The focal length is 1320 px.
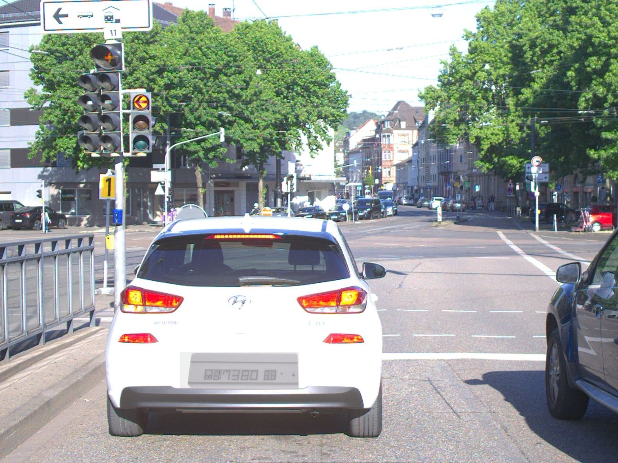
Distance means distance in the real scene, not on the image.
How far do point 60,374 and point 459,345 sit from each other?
17.8 feet

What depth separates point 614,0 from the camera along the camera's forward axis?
6561 centimetres

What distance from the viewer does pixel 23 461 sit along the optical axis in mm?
8092

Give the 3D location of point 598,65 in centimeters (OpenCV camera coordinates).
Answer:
(1496, -856, 6819)

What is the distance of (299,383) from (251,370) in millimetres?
306

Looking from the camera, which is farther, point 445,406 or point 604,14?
point 604,14

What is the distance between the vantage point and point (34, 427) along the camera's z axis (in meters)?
8.68

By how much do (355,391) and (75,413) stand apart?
9.33ft

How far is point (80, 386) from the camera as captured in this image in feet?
34.1

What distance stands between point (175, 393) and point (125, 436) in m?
0.69

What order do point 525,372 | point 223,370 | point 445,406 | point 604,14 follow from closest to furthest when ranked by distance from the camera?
1. point 223,370
2. point 445,406
3. point 525,372
4. point 604,14

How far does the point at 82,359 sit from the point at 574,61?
64.1 m

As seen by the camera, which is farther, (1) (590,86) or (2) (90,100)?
(2) (90,100)

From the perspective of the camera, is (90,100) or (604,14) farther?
(90,100)

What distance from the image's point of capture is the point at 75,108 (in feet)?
263

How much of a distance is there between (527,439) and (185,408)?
2327 millimetres

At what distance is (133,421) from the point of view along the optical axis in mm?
8340

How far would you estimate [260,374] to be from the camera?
8095 millimetres

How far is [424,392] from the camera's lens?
11120 mm

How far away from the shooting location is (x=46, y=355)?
11.8m

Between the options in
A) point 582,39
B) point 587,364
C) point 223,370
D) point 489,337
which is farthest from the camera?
point 582,39

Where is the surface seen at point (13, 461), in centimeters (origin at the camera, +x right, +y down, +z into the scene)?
(-179, 139, 807)

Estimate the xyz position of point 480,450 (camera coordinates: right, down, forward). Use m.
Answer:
(1.10, 1.39, 8.45)
